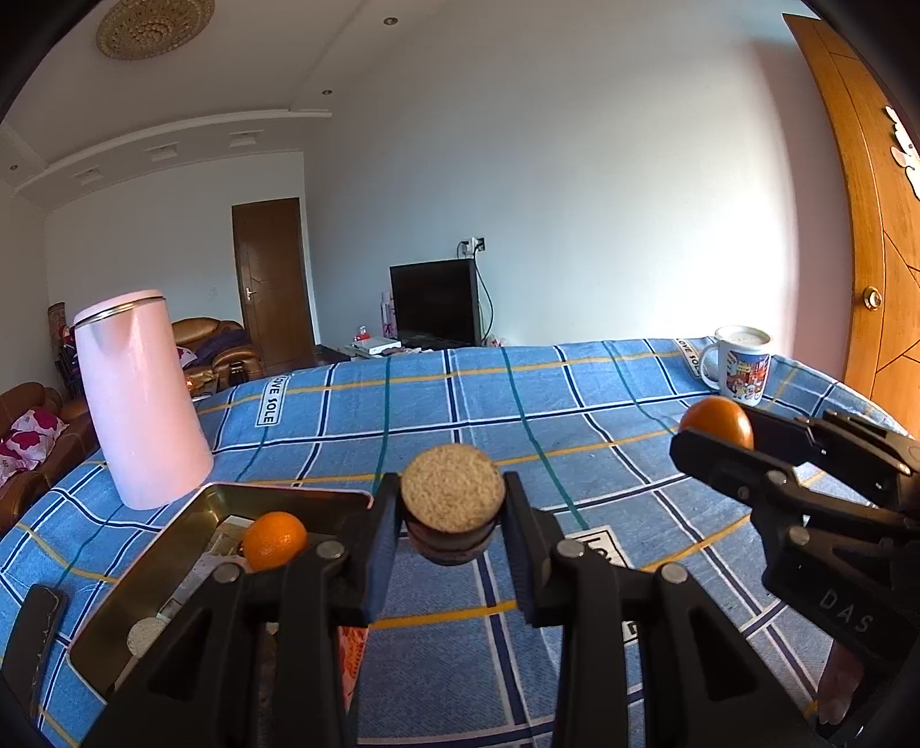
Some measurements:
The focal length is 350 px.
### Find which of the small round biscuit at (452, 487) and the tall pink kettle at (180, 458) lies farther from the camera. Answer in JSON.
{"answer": "tall pink kettle"}

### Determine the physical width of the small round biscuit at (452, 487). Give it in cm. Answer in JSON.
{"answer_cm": 3.1}

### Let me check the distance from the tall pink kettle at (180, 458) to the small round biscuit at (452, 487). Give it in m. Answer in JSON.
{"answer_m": 0.337}

